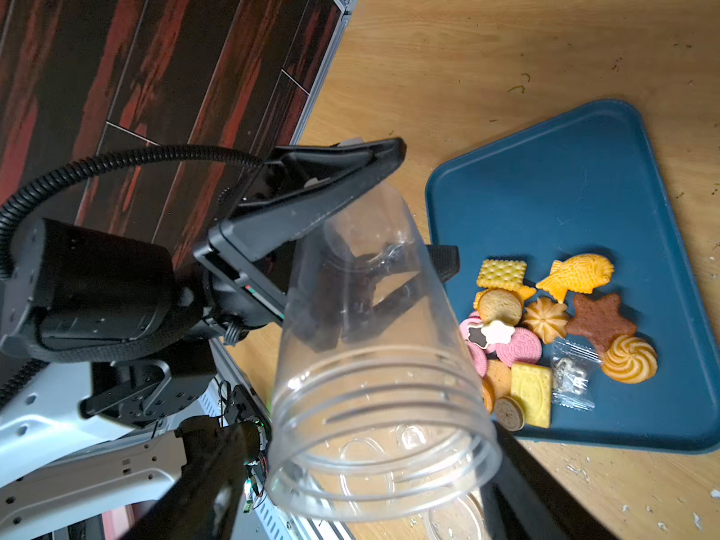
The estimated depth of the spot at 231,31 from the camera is 0.521m.
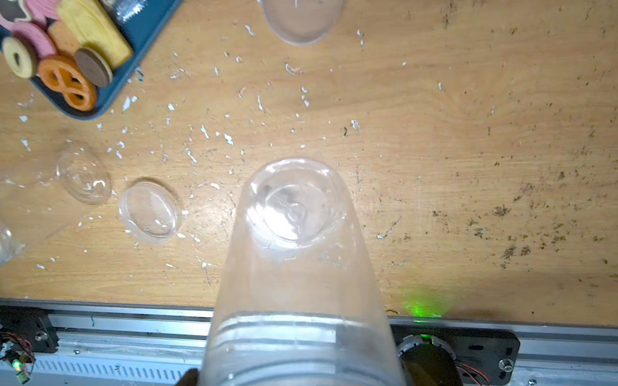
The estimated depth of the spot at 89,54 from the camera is 0.248m.
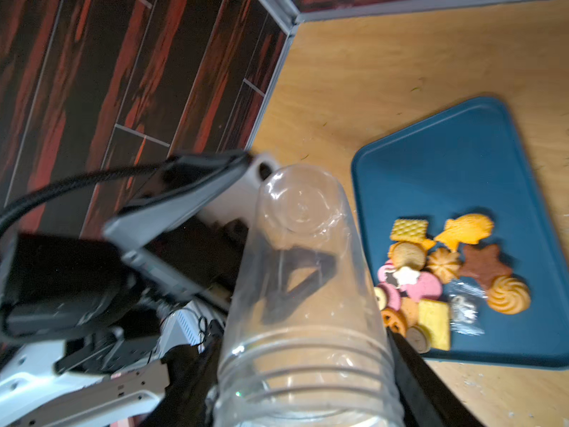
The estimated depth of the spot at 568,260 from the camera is 0.232m.
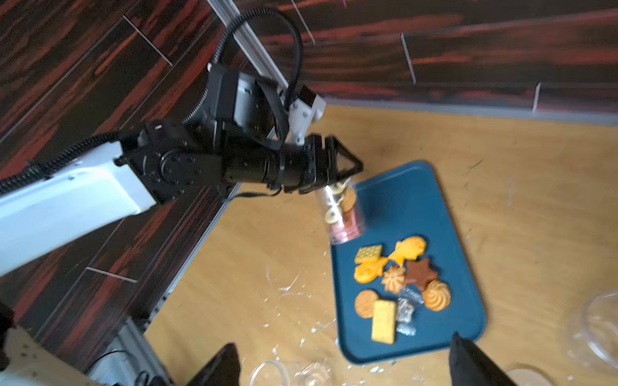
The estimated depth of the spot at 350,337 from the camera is 0.416m.
